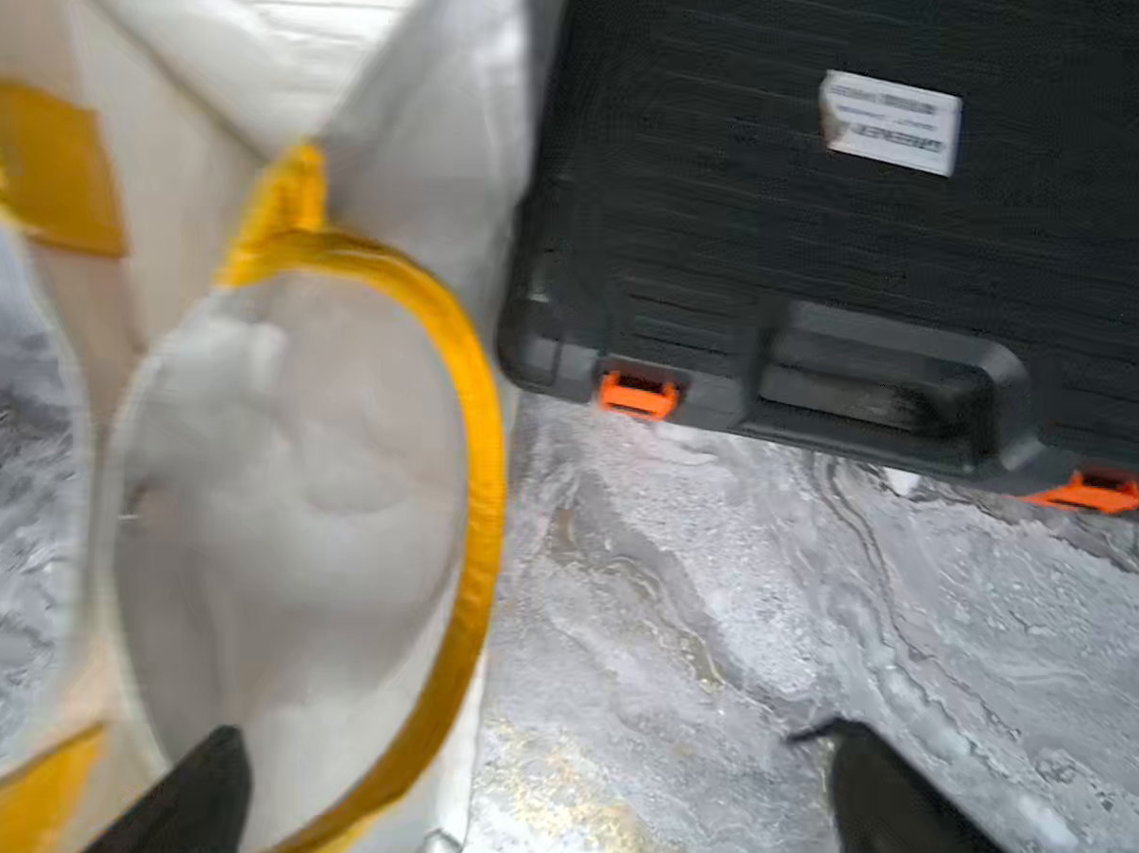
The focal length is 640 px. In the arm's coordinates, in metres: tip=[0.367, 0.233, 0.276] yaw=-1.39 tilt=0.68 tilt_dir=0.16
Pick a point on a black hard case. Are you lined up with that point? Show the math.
Black hard case: at (898, 218)
Where the gripper would land if lowered straight down: (542, 611)
Error right in the image ~ 0.175 m
Error up in the image ~ 0.183 m
Image right, in the arm's axes = (cos(yaw), sin(yaw)) = (cos(-1.39), sin(-1.39)) = (0.180, -0.984)
Image up, in the arm's axes = (-sin(yaw), cos(yaw)) = (0.984, 0.180)
Move = error right * image right + error up * image up = 0.175 * (0.180, -0.984) + 0.183 * (0.984, 0.180) = (0.212, -0.139) m
Target = tip + move = (0.367, 0.233) + (0.212, -0.139) = (0.579, 0.094) m
Length of the move = sqrt(0.212**2 + (-0.139)**2) = 0.254 m
Lined up (within 0.02 m)? 0.254 >= 0.02, so no
